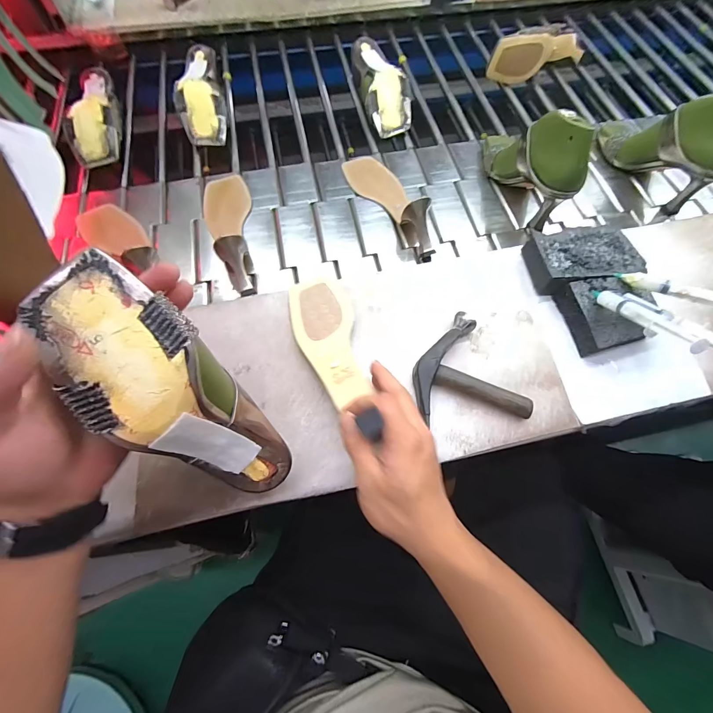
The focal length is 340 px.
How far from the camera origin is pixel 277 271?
519 millimetres

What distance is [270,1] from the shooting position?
2.340 feet

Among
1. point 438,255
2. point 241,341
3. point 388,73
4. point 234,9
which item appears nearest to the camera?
point 241,341

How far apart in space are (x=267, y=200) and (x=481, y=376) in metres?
0.445

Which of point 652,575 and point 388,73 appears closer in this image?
point 388,73

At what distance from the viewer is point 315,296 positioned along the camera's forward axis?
433mm

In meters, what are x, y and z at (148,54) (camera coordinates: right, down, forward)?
(-0.449, -0.651, 0.739)

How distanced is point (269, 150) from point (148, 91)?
42.1 cm

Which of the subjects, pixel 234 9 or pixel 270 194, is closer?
pixel 270 194

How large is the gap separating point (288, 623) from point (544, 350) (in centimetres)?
42.7

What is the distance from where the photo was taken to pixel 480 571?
266mm

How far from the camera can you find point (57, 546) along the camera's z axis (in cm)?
22.2

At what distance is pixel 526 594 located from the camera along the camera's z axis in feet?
0.938

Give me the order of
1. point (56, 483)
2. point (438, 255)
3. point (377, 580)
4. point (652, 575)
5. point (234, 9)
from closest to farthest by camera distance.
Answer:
point (56, 483) → point (377, 580) → point (438, 255) → point (234, 9) → point (652, 575)

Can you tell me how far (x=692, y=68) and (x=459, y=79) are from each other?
0.571m

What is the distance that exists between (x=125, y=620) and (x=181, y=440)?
3.614ft

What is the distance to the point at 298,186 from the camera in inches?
23.16

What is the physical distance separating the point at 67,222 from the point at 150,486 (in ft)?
1.559

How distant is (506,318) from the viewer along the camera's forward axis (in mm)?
432

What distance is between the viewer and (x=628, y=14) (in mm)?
870

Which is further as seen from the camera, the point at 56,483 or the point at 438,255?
the point at 438,255

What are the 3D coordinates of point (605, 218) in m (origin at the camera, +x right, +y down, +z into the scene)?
(0.429, -0.237, 0.590)

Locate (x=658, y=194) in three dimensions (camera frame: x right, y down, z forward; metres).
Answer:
(0.570, -0.305, 0.646)
